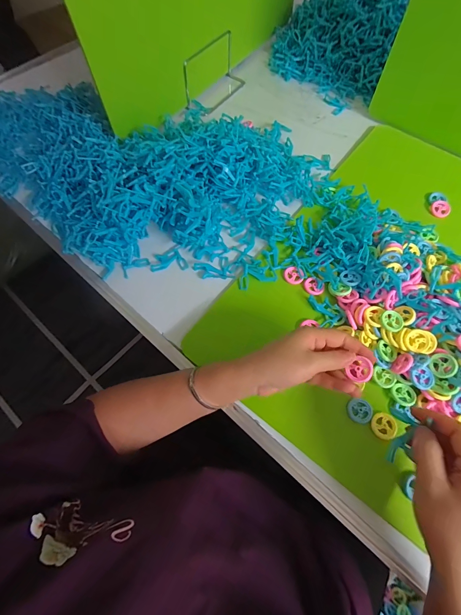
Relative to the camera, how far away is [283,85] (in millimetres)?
645

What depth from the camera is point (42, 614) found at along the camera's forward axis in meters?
0.18

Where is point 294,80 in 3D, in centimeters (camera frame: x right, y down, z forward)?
(13.6, -47.9, 64.4)

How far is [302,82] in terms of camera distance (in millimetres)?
640

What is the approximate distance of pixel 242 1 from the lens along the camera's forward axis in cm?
57.8

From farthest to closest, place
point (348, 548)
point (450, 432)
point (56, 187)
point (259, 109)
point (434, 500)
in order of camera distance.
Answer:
point (259, 109) > point (56, 187) > point (348, 548) > point (450, 432) > point (434, 500)

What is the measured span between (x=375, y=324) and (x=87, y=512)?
38.0 centimetres

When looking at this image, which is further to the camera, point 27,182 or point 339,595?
point 27,182

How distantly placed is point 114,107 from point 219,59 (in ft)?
0.87

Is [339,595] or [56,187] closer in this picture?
[339,595]

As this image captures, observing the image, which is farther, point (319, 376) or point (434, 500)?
point (319, 376)

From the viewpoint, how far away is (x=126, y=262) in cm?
46.0

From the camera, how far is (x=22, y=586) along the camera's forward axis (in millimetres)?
192

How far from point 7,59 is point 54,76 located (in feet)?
3.23

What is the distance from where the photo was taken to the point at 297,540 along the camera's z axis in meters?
0.38

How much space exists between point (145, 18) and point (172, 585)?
69.5 cm

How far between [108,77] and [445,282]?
563mm

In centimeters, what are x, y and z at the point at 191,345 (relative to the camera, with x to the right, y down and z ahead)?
(-5.1, 5.1, 40.7)

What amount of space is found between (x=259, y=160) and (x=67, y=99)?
36.9 centimetres

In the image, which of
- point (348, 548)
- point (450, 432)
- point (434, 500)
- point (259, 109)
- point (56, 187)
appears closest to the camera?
point (434, 500)

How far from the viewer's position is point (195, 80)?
58.3cm

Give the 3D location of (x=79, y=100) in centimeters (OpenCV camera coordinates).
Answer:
(-27.7, -38.0, 56.0)

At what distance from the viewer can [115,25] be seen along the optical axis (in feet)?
1.41
